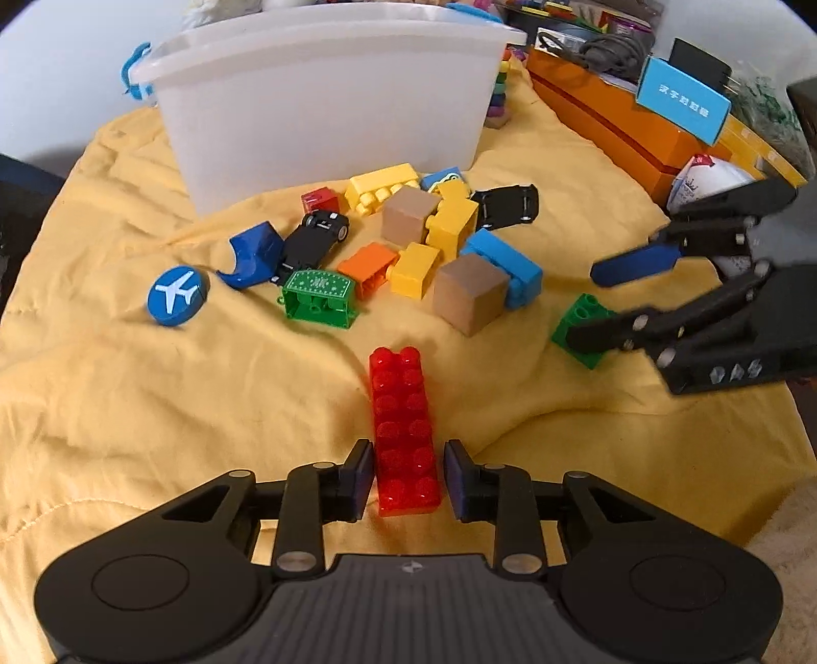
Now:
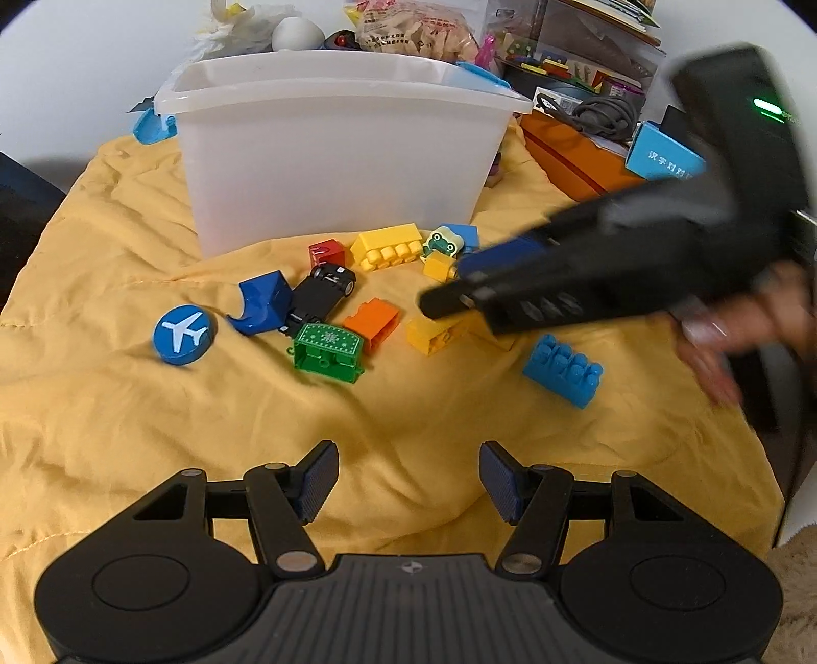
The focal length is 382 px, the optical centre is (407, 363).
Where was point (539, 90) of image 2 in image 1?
[541, 30]
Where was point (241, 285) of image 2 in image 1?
[232, 240]
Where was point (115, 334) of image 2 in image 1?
[111, 303]
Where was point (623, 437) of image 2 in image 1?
[643, 382]
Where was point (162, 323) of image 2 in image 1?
[155, 287]
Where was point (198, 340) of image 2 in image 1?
[190, 299]
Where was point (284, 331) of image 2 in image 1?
[275, 281]
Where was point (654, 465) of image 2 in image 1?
[678, 413]
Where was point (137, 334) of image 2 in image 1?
[132, 300]
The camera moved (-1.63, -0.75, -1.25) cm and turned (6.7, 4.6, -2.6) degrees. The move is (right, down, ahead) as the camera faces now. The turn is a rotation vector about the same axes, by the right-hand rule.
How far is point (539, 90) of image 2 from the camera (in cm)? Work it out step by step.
Match in image 1: (541, 30)
Lens distortion: too large to triangulate
Estimated depth ~ 40.1 cm
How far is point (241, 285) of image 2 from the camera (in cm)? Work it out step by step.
Match in image 1: (232, 240)
Lens distortion: too large to triangulate
Estimated depth ~ 20.9 cm
